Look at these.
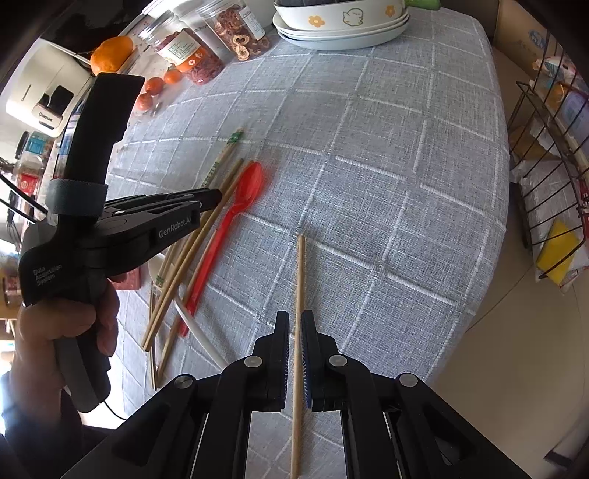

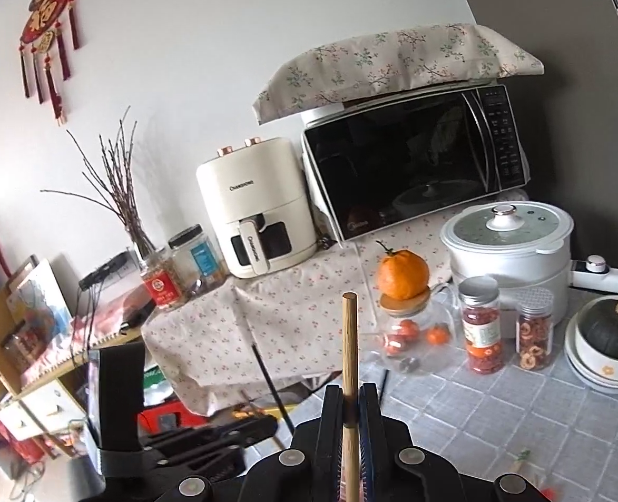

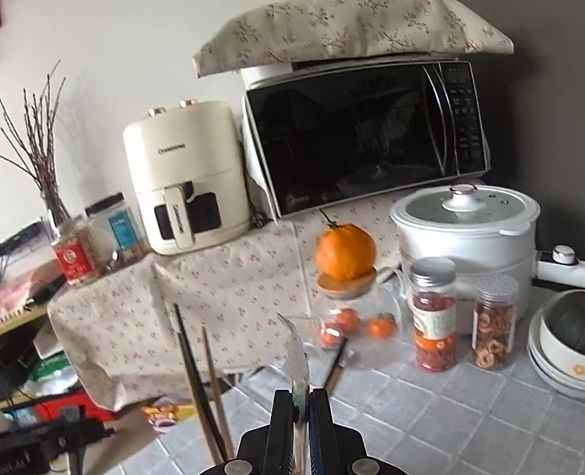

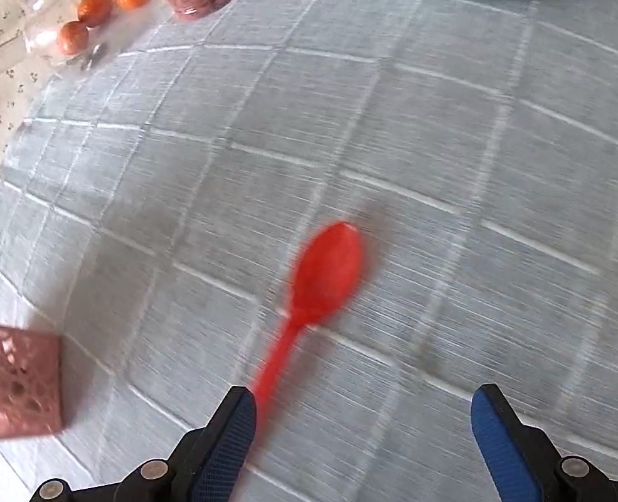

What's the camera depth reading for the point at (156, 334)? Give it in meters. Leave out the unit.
0.194
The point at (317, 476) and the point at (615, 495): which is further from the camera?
point at (317, 476)
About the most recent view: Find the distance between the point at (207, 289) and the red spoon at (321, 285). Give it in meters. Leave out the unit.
0.061
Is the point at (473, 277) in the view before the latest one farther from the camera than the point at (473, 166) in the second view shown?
No
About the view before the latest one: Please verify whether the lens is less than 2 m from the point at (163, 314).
Yes
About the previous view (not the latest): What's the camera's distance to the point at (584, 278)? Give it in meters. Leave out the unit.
0.368
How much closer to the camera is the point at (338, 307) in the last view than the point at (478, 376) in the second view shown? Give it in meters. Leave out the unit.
0.255
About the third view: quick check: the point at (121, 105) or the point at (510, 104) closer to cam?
point at (510, 104)
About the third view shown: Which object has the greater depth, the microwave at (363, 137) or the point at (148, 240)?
point at (148, 240)
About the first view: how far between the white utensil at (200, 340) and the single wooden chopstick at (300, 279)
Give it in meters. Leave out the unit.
0.116
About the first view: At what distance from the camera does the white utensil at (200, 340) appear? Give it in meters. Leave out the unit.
0.195
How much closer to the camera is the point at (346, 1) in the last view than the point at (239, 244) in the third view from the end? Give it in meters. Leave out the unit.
0.502
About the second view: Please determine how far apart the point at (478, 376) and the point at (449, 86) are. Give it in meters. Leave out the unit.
0.560
